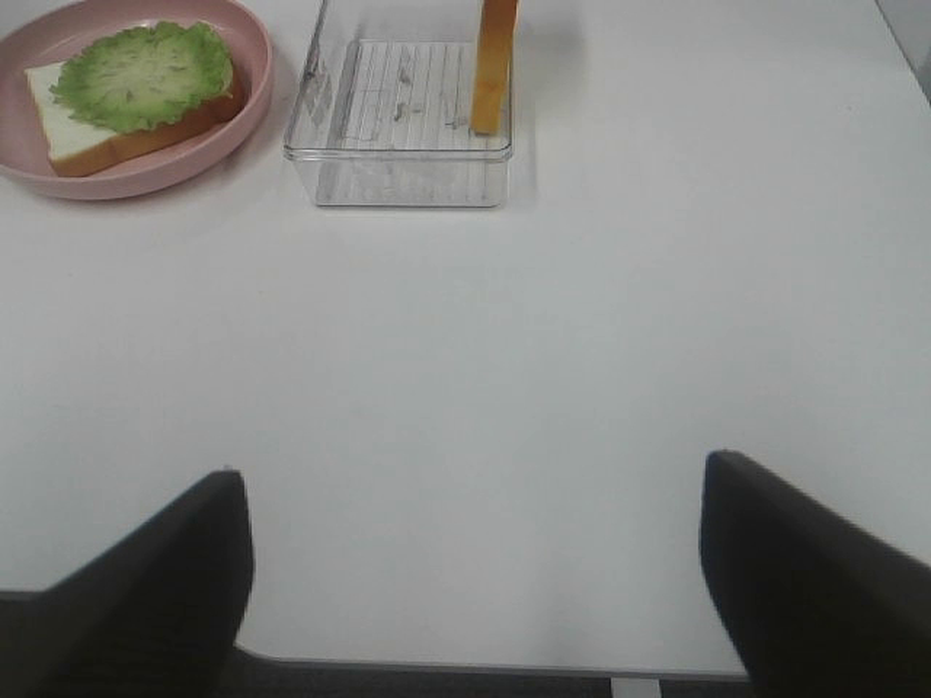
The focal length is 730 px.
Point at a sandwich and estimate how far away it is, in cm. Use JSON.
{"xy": [147, 87], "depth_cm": 47.1}
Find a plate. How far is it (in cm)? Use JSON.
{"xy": [50, 39], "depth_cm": 53.1}
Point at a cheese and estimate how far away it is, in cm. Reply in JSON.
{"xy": [492, 76], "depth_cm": 44.3}
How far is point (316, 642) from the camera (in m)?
0.307
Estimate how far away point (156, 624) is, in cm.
8.7
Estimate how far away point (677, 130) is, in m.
0.481
